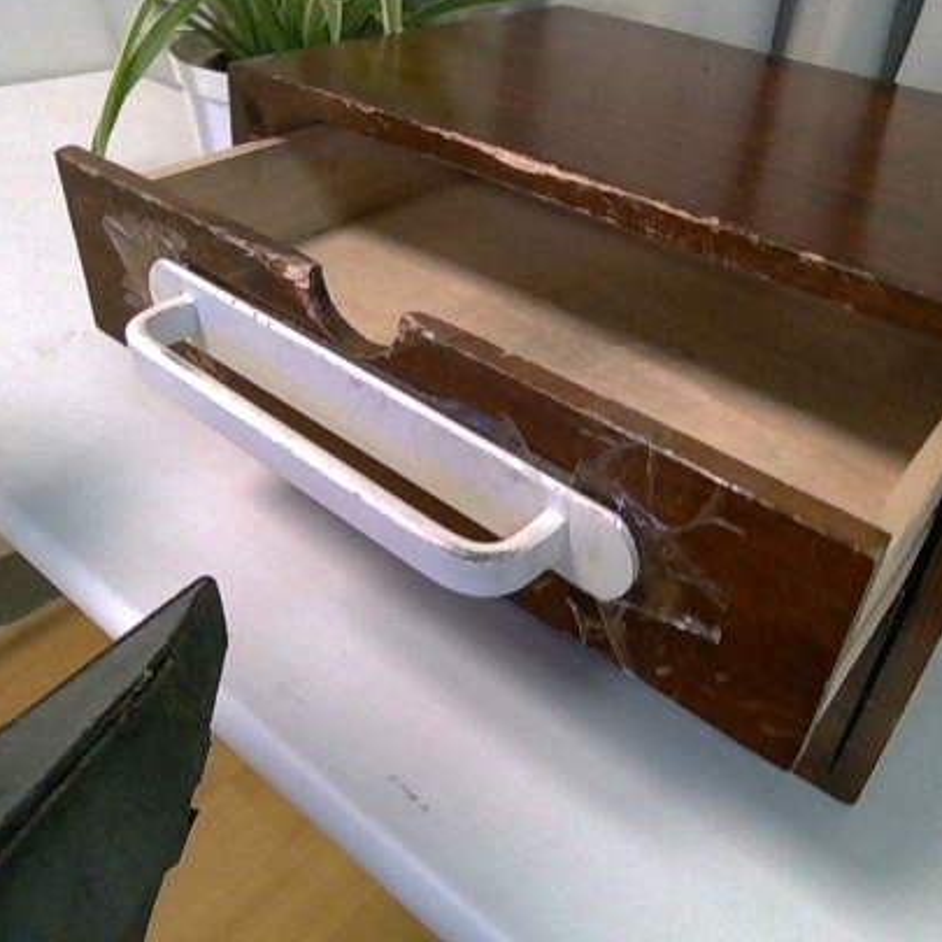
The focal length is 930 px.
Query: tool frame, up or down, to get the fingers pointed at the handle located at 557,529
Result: Down
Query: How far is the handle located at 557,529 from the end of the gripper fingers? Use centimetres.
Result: Roughly 13.9 cm
